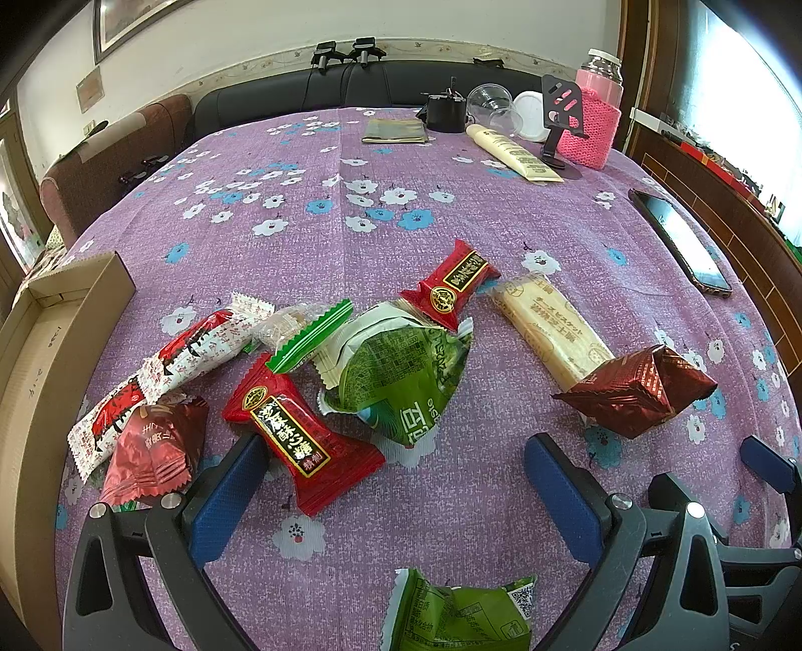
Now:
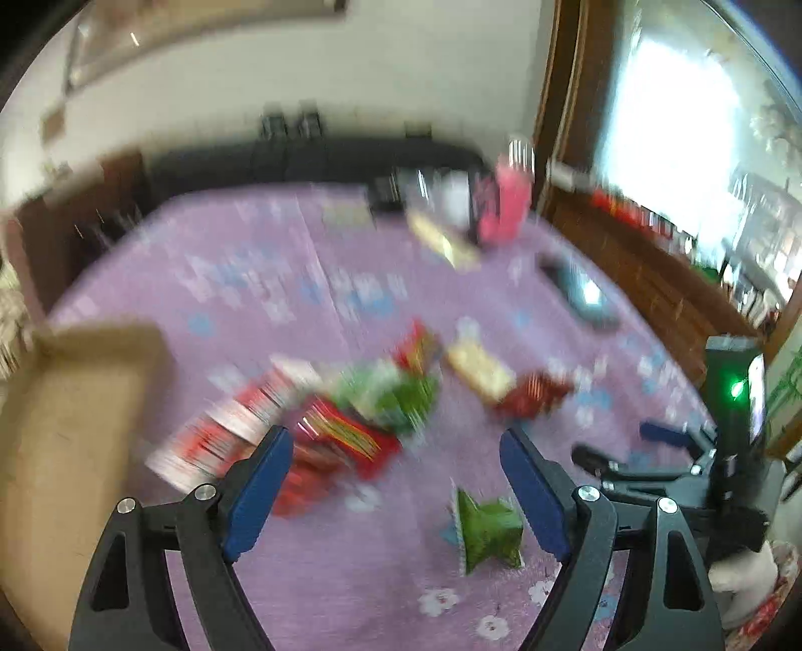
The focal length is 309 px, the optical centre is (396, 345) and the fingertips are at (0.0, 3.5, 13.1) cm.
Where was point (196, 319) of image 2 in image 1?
[177, 248]
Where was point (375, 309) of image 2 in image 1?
[403, 228]
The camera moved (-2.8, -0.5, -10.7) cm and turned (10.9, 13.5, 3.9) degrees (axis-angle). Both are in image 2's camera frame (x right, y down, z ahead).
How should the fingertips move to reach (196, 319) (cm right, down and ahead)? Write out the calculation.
Same point in image 1: (177, 248)
Lens distortion: too large to triangulate
Depth by eye ≈ 27.5 cm
Right of the camera ≈ -21.0 cm
Down from the camera ≈ -2.8 cm
Offset = (right, down, depth) − fingertips = (-21.0, -2.8, 27.5) − (0.0, 3.5, 13.1) = (-21.0, -6.3, 14.4) cm
Between the fingers? no
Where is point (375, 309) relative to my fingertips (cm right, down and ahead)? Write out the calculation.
Same point in image 1: (403, 228)
Lens distortion: small
With the camera's turn undone = (403, 228) rotated by (-10.9, -13.5, -3.9) degrees = (325, 292)
Disparity in x = 325 − 375 = -50 px
Pixels from centre = 325 − 396 = -71 px
Depth = (focal length × move right − pixels from centre × move ahead) / disparity = (309 × (-2.8) − (-71) × (-10.7)) / (-50) = (-865.2 − 759.7) / (-50) = -1624.9 / (-50) = 32.5 cm
Right of the camera = (x − centre x) × depth / focal length = (375 − 396) × 32.5 / 309 = -2.2 cm
Down from the camera = (y − centre y) × depth / focal length = (309 − 345) × 32.5 / 309 = -3.8 cm
Offset = (right, down, depth) − fingertips = (-2.2, -3.8, 32.5) − (0.0, 3.5, 13.1) = (-2.2, -7.3, 19.4) cm
Between the fingers? no
